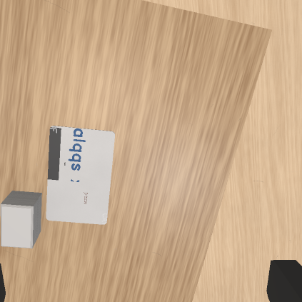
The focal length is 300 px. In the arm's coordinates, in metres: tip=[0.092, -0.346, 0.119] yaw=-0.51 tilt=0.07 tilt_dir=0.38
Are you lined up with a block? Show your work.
Block: pixel (21, 219)
Going straight down, the gripper lands at: (125, 145)
Gap right in the picture: about -0.083 m
Gap up in the picture: about -0.050 m
Picture right, in the arm's axes = (cos(yaw), sin(yaw)) = (cos(-0.51), sin(-0.51)) = (0.873, -0.488)
Picture up, in the arm's axes = (-sin(yaw), cos(yaw)) = (0.488, 0.873)
Move = gap right * picture right + gap up * picture up = -0.083 * (0.873, -0.488) + (-0.050) * (0.488, 0.873) = (-0.097, -0.003) m
New position = tip + move = (0.092, -0.346) + (-0.097, -0.003) = (-0.005, -0.349) m
Length of the move = sqrt((-0.097)^2 + (-0.003)^2) = 0.097 m
Lined up (within 0.02 m)? 0.097 >= 0.02, so no
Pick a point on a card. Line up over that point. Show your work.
Card: pixel (79, 174)
Going straight down, the gripper lands at: (125, 145)
Gap right in the picture: about -0.039 m
Gap up in the picture: about -0.024 m
Picture right, in the arm's axes = (cos(yaw), sin(yaw)) = (cos(-0.51), sin(-0.51)) = (0.873, -0.488)
Picture up, in the arm's axes = (-sin(yaw), cos(yaw)) = (0.488, 0.873)
Move = gap right * picture right + gap up * picture up = -0.039 * (0.873, -0.488) + (-0.024) * (0.488, 0.873) = (-0.046, -0.002) m
New position = tip + move = (0.092, -0.346) + (-0.046, -0.002) = (0.046, -0.348) m
Length of the move = sqrt((-0.046)^2 + (-0.002)^2) = 0.046 m
Lined up before moving (within 0.02 m)? 0.046 >= 0.02, so no
